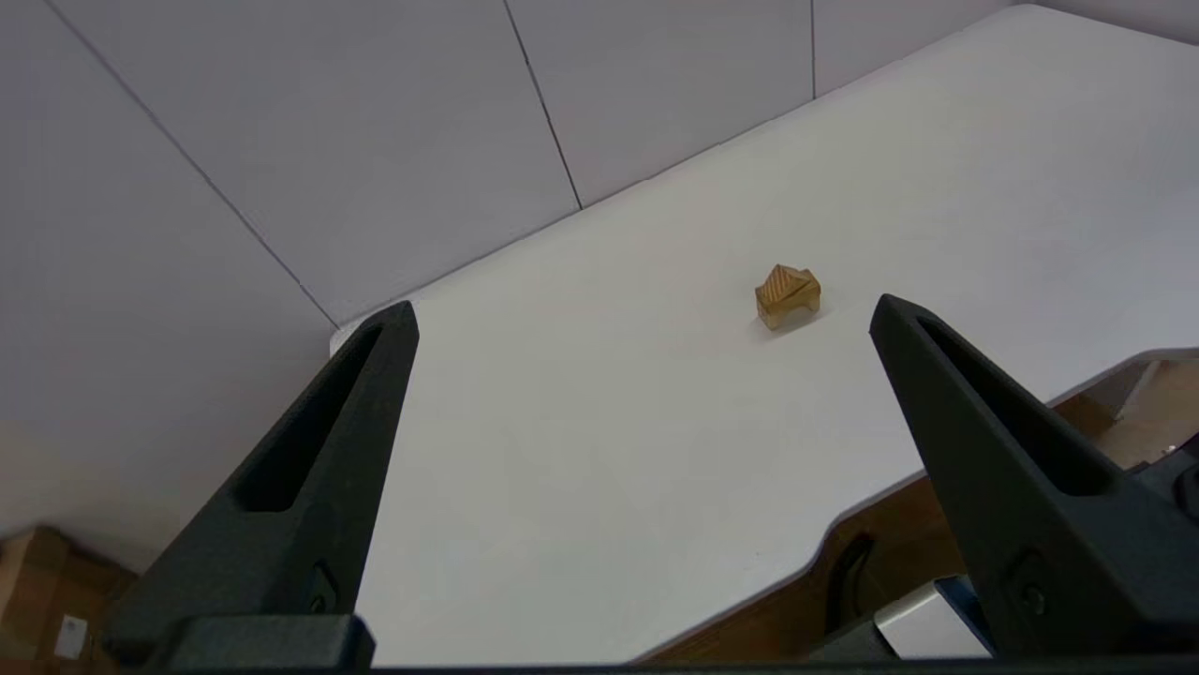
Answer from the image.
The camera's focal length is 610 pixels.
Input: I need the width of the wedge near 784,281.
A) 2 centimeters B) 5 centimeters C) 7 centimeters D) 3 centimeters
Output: C
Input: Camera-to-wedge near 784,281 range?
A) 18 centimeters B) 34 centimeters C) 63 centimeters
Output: C
